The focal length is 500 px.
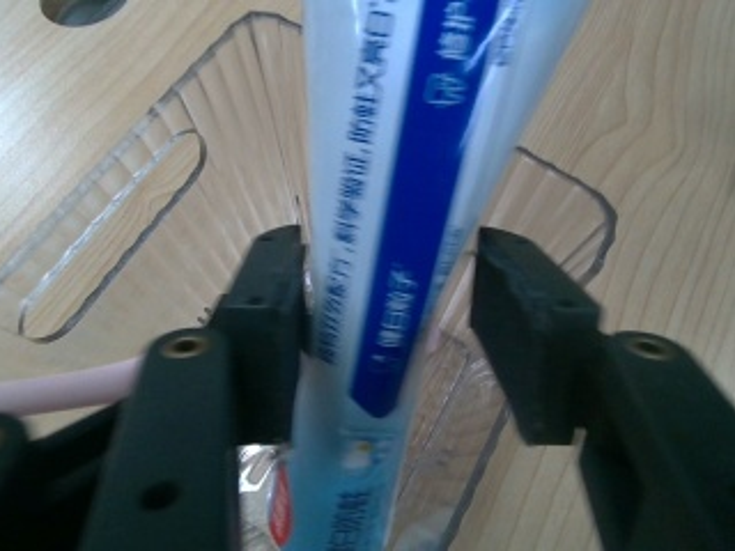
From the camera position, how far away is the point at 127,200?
8.69 inches

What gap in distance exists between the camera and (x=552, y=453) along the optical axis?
0.181 meters

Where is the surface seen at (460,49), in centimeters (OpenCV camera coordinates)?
(1.3, -3.1, 6.9)

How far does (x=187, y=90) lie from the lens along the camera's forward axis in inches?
9.68

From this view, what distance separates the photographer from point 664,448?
0.056 meters

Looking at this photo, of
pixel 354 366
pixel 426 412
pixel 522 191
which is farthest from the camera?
pixel 522 191

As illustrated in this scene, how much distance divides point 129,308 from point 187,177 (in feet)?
0.214

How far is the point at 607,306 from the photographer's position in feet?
0.667

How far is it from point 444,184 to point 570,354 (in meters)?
0.033

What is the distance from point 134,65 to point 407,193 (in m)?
0.236

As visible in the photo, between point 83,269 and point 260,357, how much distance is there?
0.166m

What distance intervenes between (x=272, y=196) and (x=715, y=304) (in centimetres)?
19.1

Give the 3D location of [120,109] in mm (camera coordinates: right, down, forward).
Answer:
(-122, -82, 241)

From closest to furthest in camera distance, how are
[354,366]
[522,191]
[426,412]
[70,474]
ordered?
[70,474] → [354,366] → [426,412] → [522,191]

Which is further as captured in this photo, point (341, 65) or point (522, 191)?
point (522, 191)

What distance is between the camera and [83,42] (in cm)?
25.8

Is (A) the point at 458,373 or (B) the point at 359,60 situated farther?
(A) the point at 458,373

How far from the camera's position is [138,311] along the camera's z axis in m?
0.200

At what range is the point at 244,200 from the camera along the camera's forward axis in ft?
0.726

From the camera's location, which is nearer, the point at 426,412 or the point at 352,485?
the point at 352,485

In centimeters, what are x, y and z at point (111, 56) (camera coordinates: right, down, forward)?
(-13.4, -11.5, 25.4)

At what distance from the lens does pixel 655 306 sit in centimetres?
20.4

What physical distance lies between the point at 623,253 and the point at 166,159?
0.683ft
